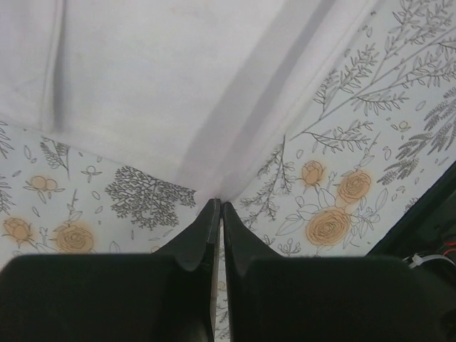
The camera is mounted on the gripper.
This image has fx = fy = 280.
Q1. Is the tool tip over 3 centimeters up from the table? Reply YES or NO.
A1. YES

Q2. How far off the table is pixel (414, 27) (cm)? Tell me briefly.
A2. Pixel (414, 27) is 0 centimeters above the table.

